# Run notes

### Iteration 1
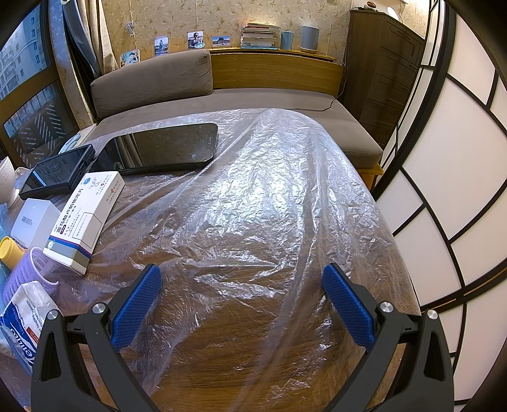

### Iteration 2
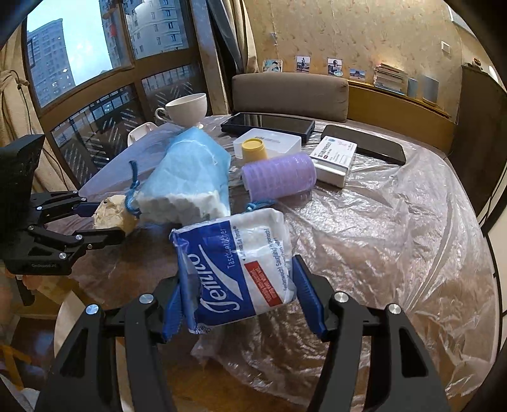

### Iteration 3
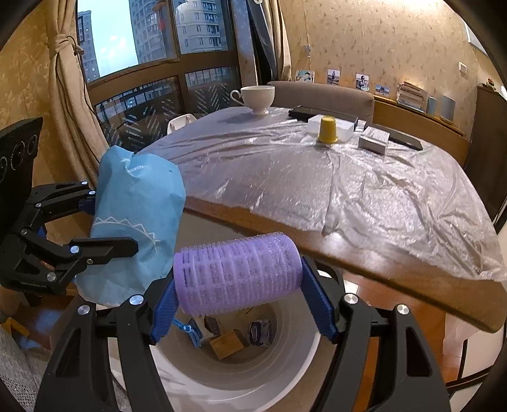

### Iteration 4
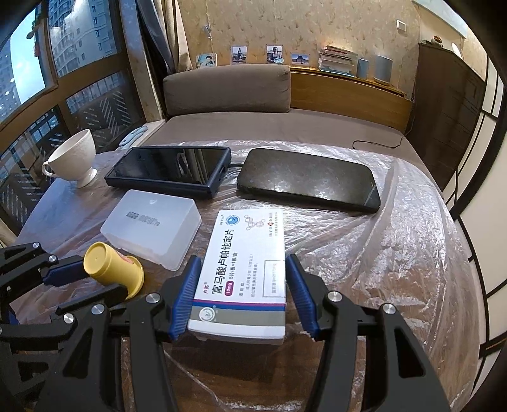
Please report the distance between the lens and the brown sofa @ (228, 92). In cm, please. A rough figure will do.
Close to 109 centimetres.
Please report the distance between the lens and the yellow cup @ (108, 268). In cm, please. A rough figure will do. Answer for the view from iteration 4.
Looks like 10 centimetres.
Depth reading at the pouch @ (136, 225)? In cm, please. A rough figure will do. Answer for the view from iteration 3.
I'd estimate 13 centimetres.
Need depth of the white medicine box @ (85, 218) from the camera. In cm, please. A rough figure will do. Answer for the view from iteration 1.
About 12 centimetres.
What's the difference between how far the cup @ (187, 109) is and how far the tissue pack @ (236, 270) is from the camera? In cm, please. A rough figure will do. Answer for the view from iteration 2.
By about 22 centimetres.
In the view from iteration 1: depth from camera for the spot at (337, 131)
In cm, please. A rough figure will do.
I'd say 86 centimetres.
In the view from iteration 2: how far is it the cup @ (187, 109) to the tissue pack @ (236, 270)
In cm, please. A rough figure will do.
~33 centimetres
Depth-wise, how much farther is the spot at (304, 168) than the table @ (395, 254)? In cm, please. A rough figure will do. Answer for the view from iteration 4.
Around 6 centimetres deeper.
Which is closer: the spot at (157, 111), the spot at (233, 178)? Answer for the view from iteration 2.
I'd say the spot at (233, 178).
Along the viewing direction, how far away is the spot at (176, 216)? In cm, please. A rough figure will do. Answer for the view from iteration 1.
Close to 14 centimetres.
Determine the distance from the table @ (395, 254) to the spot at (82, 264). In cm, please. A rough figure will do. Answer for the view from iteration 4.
Close to 24 centimetres.
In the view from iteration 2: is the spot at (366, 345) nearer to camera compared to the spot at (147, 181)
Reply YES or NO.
YES
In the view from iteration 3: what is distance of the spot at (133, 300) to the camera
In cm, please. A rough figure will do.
It's about 7 centimetres away.
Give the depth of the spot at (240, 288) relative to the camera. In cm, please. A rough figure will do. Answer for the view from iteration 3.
Roughly 10 centimetres from the viewpoint.
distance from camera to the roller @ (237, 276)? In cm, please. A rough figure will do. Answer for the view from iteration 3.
10 centimetres.
